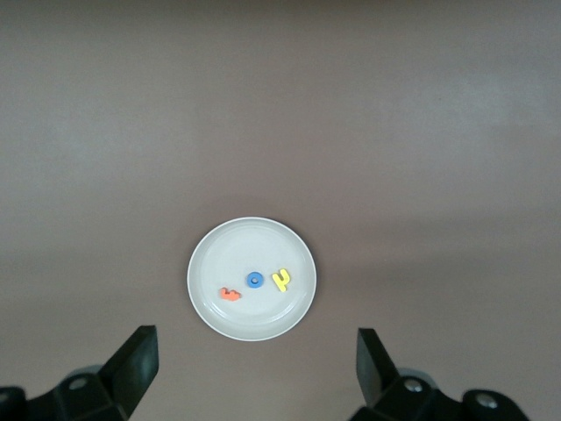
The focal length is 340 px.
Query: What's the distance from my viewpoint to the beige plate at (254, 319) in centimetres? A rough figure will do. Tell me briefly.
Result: About 55 cm.
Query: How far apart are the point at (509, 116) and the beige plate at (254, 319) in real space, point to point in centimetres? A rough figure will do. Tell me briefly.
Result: That's roughly 52 cm.
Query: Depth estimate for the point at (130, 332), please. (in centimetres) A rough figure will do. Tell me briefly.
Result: Approximately 55 cm.
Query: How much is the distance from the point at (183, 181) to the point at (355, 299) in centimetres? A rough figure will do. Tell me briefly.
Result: About 33 cm apart.
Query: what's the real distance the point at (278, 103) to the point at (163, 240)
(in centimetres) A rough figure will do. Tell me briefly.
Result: It comes to 28 cm.
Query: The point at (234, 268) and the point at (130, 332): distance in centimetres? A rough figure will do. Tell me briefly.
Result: 20 cm or so.
